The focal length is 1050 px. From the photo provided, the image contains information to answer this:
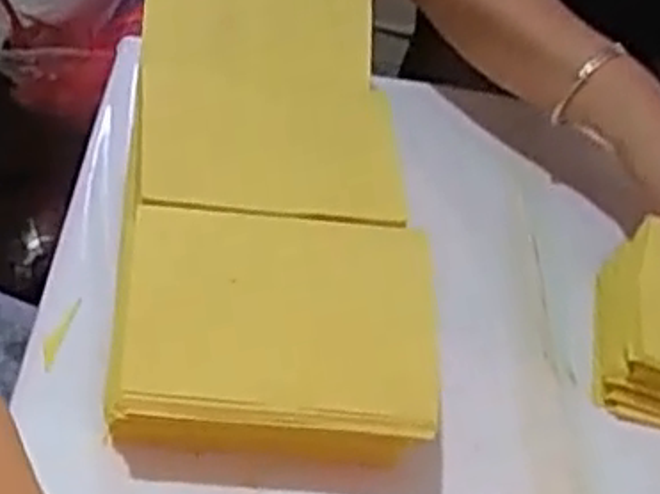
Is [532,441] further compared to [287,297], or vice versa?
[532,441]

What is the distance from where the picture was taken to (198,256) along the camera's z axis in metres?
0.556

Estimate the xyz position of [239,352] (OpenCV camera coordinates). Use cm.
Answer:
(-4.7, 5.4, 53.7)

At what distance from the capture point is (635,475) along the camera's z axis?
63.5cm

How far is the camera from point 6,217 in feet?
5.697

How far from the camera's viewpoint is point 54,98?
1340mm

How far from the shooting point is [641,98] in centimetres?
73.0

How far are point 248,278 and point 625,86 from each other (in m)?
0.322

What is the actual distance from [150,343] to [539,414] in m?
0.249

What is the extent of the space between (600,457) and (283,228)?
0.759ft

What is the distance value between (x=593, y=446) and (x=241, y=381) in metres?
0.230

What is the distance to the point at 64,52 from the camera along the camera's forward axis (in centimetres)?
129.3

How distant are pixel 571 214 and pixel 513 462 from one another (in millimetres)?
255

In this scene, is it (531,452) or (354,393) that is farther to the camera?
(531,452)

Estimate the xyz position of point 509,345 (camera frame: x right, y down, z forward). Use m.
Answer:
(0.109, 0.062, 0.681)

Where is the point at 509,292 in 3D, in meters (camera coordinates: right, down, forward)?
(0.115, 0.030, 0.718)

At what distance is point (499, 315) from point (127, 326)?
265 millimetres

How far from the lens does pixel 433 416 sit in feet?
1.804

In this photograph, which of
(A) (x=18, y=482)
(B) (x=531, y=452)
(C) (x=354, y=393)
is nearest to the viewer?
(A) (x=18, y=482)

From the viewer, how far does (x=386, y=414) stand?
54.6cm

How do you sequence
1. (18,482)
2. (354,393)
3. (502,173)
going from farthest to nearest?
(502,173) → (354,393) → (18,482)

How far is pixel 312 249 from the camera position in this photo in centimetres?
57.5
